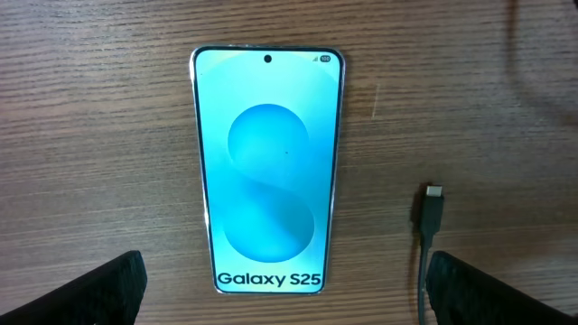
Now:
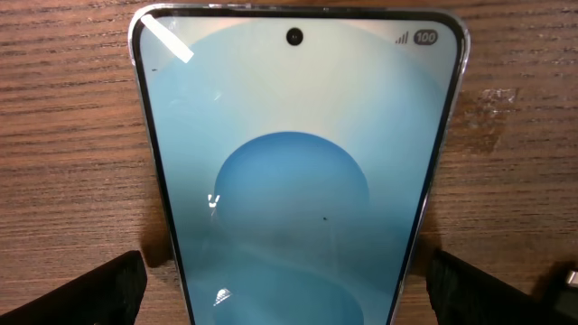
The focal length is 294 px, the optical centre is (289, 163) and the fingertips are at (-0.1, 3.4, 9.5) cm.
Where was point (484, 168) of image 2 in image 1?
[370, 125]
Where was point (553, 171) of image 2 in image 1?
[405, 126]
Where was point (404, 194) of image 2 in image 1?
[326, 136]
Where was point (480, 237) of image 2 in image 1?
[377, 168]
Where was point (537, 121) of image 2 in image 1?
[391, 99]
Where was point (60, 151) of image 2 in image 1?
[139, 120]
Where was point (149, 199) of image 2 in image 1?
[188, 149]
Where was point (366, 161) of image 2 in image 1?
[305, 118]
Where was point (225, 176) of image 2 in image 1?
[233, 130]
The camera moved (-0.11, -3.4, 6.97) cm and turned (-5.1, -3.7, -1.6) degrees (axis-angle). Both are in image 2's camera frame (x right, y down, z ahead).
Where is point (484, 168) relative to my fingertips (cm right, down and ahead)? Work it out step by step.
Same point in image 1: (370, 125)
Lens distortion: small
Corrected for the turn = (370, 125) rotated by (5.1, 3.7, 1.6) degrees = (394, 100)
Disparity in x = 394 - 484 = -90 px
Pixels from centre = 394 - 289 = 105 px
Depth = (focal length * move right - pixels from centre * move ahead) / disparity = (294 * (-0.11) - 105 * 6.97) / (-90) = (-32.34 - 731.85) / (-90) = -764.19 / (-90) = 8.5 cm
Right of the camera = (x - centre x) * depth / focal length = (484 - 289) * 8.5 / 294 = 5.6 cm
Down from the camera = (y - centre y) * depth / focal length = (168 - 163) * 8.5 / 294 = 0.1 cm
Offset = (right, down, depth) - fingertips = (5.6, 0.1, 8.5) - (-0.1, 3.4, 9.5) = (5.7, -3.3, -1.0) cm
Is that point where the fingertips would close? no
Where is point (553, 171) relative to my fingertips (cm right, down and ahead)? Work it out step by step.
Same point in image 1: (405, 126)
Lens distortion: small
Corrected for the turn = (405, 126) rotated by (5.1, 3.7, 1.6) degrees = (431, 101)
Disparity in x = 431 - 553 = -122 px
Pixels from centre = 431 - 289 = 142 px
Depth = (focal length * move right - pixels from centre * move ahead) / disparity = (294 * (-0.11) - 142 * 6.97) / (-122) = (-32.34 - 989.74) / (-122) = -1022.08 / (-122) = 8.4 cm
Right of the camera = (x - centre x) * depth / focal length = (553 - 289) * 8.4 / 294 = 7.5 cm
Down from the camera = (y - centre y) * depth / focal length = (171 - 163) * 8.4 / 294 = 0.2 cm
Offset = (right, down, depth) - fingertips = (7.5, 0.2, 8.4) - (-0.1, 3.4, 9.5) = (7.6, -3.2, -1.1) cm
Is that point where the fingertips would close? no
